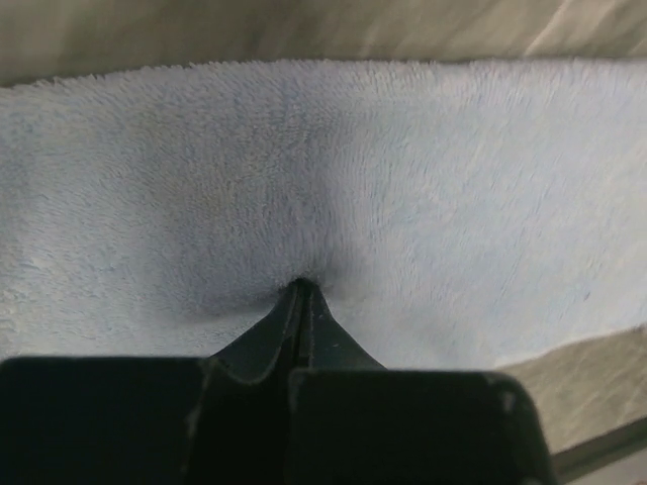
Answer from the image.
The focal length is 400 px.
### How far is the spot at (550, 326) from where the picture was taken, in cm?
21 cm

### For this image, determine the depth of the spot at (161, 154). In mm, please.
104 mm

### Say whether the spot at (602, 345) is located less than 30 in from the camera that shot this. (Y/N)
Y

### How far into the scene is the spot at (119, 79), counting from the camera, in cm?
9 cm

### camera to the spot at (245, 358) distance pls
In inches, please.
3 in

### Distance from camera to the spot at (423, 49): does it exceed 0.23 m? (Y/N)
N

